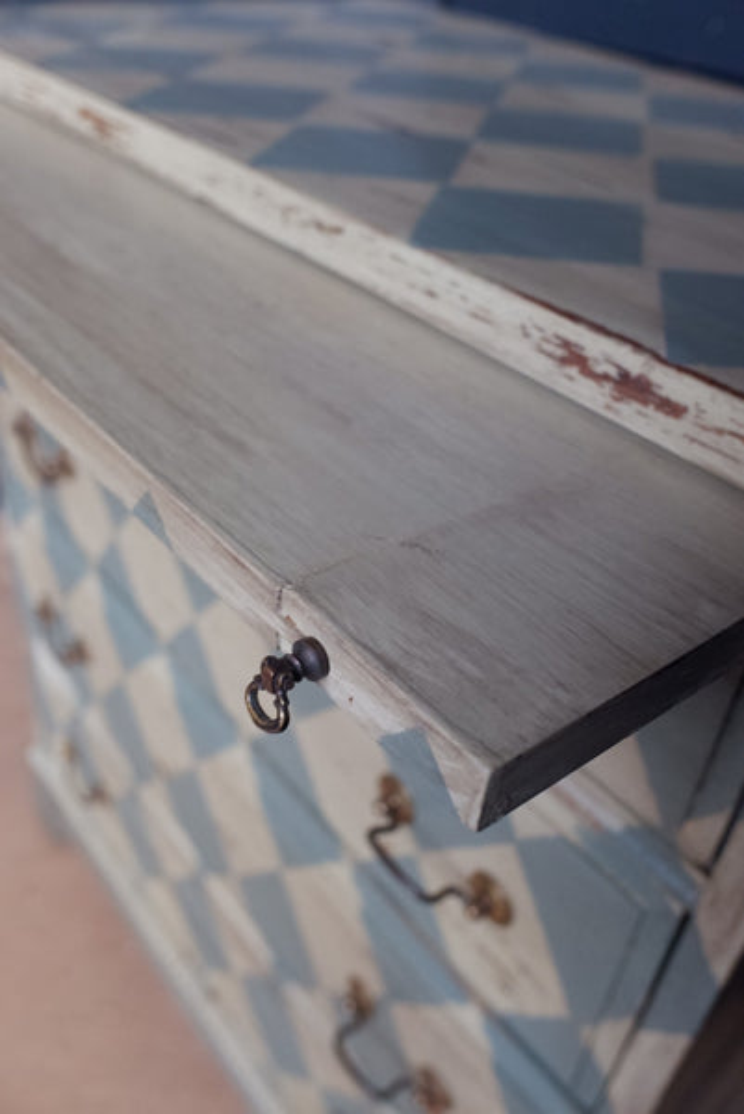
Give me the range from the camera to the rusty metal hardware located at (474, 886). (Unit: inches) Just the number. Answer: 31.9
